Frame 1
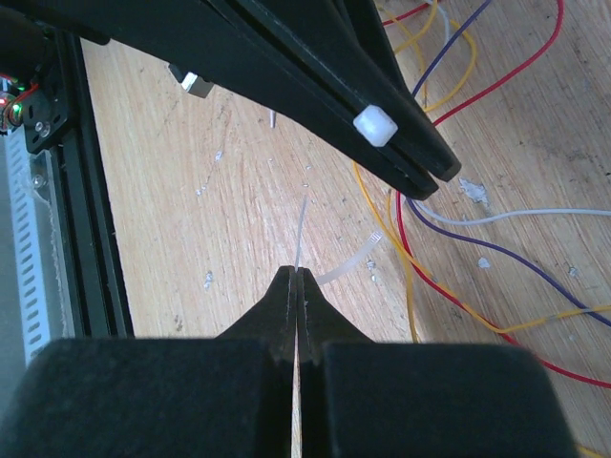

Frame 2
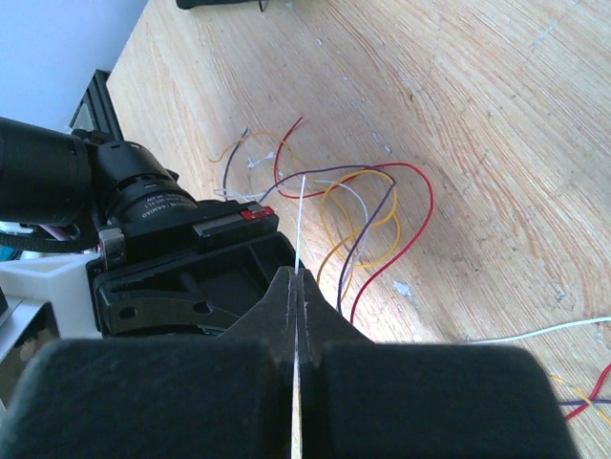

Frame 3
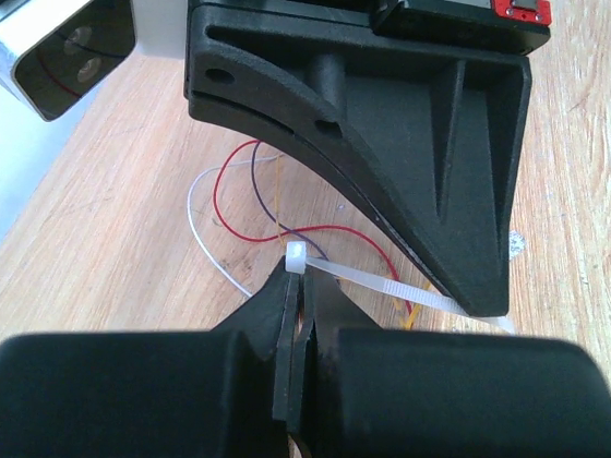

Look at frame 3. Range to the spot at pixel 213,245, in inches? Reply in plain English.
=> About 12.6 inches from the camera.
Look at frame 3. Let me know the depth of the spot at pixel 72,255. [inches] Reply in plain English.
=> Somewhere near 15.8 inches.
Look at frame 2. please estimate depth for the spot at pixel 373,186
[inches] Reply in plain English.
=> 11.6 inches, roughly.
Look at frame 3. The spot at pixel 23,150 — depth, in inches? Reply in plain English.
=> Somewhere near 21.8 inches.
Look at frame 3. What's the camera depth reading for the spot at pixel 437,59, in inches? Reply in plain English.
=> Approximately 4.8 inches.
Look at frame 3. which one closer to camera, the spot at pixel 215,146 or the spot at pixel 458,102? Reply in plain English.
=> The spot at pixel 458,102, it seems.
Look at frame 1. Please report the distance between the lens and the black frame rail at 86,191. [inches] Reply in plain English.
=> 12.9 inches.
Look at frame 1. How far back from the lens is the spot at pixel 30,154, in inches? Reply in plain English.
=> Around 14.4 inches.
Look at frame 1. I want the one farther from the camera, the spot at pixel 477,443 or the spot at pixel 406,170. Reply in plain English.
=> The spot at pixel 406,170, I'd say.
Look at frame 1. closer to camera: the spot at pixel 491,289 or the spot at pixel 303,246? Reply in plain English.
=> That's the spot at pixel 491,289.
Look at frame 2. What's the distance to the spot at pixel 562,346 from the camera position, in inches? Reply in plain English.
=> Roughly 8.2 inches.
